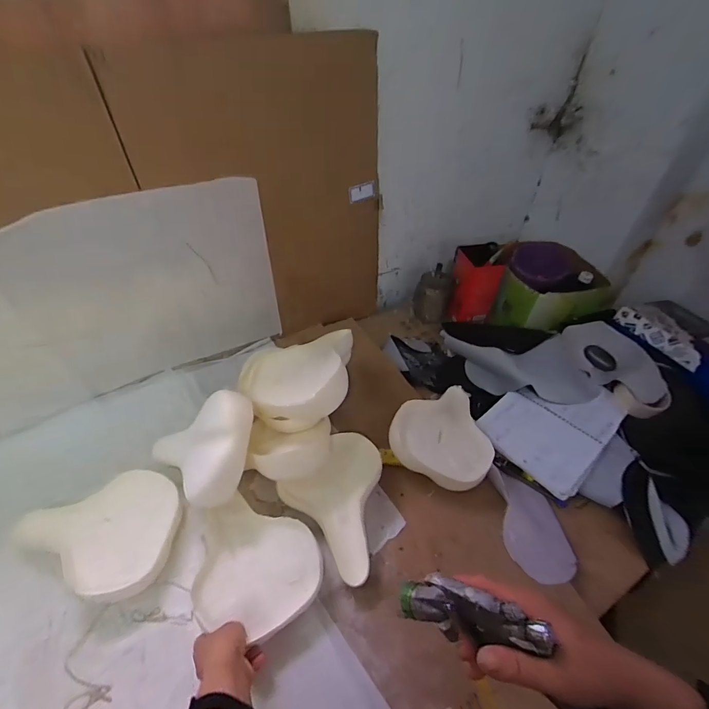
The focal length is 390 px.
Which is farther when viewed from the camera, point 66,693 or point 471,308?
point 471,308

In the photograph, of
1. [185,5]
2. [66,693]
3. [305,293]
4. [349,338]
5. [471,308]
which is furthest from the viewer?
[471,308]

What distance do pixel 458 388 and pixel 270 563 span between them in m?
0.53

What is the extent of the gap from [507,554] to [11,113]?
39.78 inches

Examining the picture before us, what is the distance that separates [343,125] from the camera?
83.0cm

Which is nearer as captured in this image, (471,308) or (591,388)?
(591,388)

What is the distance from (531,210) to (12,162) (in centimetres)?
138.1

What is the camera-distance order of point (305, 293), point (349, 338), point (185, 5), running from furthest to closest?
point (305, 293) > point (349, 338) > point (185, 5)

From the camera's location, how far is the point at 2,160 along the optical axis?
586 millimetres

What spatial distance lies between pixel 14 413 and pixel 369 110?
0.95 meters

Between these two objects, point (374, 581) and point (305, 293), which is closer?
point (374, 581)

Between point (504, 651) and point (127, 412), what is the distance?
2.795 ft

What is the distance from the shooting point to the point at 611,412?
0.81 metres

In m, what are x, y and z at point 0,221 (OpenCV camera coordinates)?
(-0.557, -0.210, 0.619)

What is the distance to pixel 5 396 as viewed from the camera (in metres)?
0.78

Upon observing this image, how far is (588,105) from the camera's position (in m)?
1.12

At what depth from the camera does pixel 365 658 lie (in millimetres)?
563

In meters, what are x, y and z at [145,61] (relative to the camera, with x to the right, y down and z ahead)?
(-0.321, -0.450, 0.603)

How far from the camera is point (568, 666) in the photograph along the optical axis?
28.4 centimetres

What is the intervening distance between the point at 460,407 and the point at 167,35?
0.81m

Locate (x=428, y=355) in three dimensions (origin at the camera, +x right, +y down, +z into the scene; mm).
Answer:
(198, 3, 1055)

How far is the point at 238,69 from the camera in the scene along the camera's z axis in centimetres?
69.3

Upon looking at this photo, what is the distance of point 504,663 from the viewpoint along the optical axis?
0.29 meters
